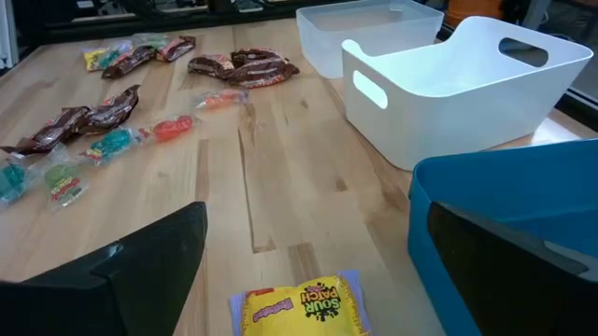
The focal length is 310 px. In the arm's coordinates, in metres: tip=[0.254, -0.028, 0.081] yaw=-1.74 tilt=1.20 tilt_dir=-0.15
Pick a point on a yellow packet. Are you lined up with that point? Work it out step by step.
Yellow packet: pixel (301, 305)
Spot straight below the gripper: (325, 318)
Offset right in the picture ≈ -0.014 m
Offset up in the picture ≈ 0.008 m
Picture right, in the arm's axes = (cos(yaw), sin(yaw)) = (cos(-1.74), sin(-1.74)) = (-0.168, -0.986)
Picture up, in the arm's axes = (-sin(yaw), cos(yaw)) = (0.986, -0.168)
Move = offset right × picture right + offset up × picture up = -0.014 × (-0.168, -0.986) + 0.008 × (0.986, -0.168) = (0.010, 0.012) m
Target = tip + move = (0.254, -0.028) + (0.010, 0.012) = (0.264, -0.016) m
Distance to move = √(0.010² + 0.012²) = 0.016 m
Lined up (within 0.02 m)? 0.016 < 0.02, so yes
